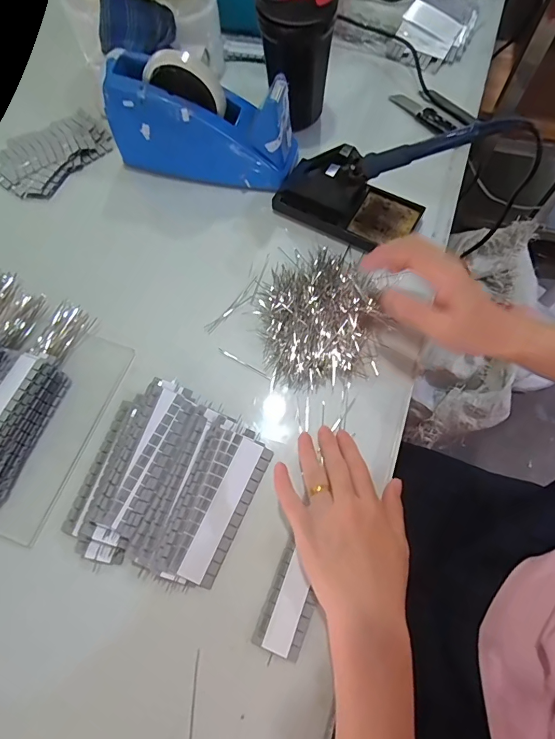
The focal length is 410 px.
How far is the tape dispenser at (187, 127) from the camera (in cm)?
47.0
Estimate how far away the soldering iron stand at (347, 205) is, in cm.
45.3
